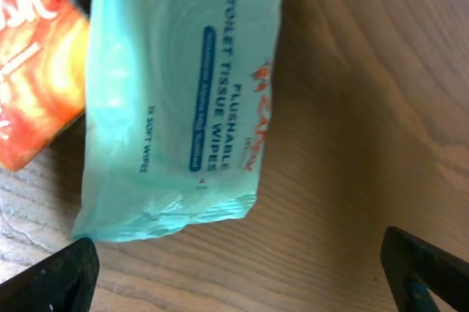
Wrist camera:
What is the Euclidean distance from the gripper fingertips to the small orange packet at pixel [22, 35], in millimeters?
97 millimeters
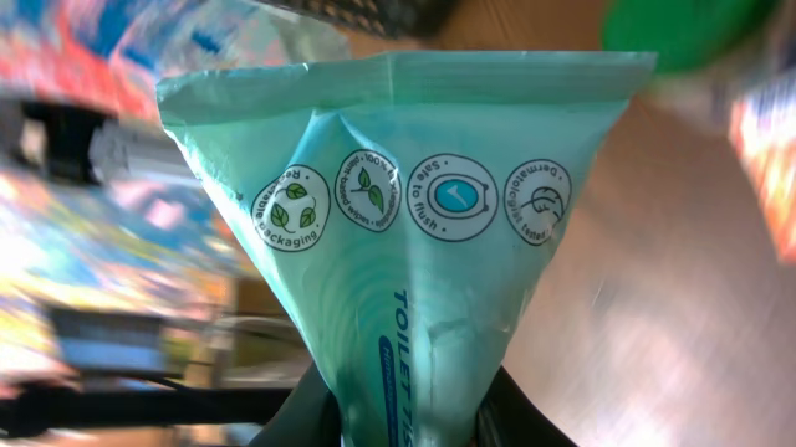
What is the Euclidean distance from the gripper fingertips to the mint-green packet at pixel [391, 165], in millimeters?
52 millimeters
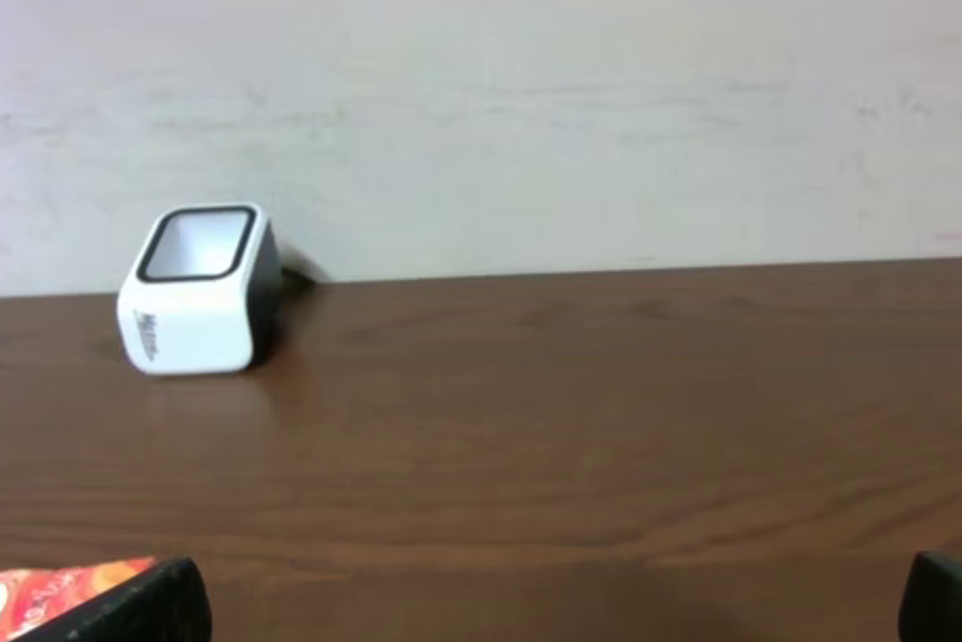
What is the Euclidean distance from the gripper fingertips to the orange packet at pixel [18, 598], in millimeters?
293 millimeters
